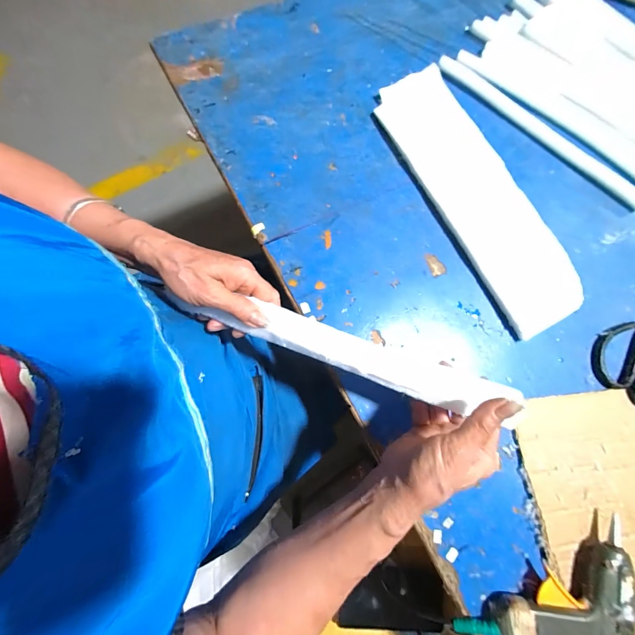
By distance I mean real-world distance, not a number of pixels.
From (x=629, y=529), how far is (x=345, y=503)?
0.310 meters

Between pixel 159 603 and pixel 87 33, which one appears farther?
pixel 87 33

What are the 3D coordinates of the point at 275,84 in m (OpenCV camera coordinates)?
(-0.058, -0.323, 0.419)

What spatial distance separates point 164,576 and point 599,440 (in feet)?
1.406

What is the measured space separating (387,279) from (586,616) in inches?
14.63

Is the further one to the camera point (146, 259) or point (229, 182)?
point (229, 182)

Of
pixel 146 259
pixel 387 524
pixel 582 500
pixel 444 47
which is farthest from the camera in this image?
pixel 444 47

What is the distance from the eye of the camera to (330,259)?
1.208ft

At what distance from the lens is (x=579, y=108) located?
1.337ft

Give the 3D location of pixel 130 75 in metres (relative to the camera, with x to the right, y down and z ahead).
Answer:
(-0.825, -1.065, 1.331)

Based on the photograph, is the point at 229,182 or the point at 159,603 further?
the point at 229,182

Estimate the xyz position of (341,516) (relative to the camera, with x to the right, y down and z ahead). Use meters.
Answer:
(0.020, 0.167, 0.253)

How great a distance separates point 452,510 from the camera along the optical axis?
31.6cm

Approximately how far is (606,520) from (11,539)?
47.4cm

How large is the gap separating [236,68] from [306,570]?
0.582m

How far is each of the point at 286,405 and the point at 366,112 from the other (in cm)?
41.4

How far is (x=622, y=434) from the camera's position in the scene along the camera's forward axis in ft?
1.098

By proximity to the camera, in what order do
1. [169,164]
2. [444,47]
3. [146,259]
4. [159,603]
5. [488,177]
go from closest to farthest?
[159,603] → [146,259] → [488,177] → [444,47] → [169,164]

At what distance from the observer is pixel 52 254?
7.47 inches

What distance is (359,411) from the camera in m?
0.333

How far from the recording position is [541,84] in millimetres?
408

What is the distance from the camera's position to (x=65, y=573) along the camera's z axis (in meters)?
0.126

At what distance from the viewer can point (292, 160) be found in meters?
0.396
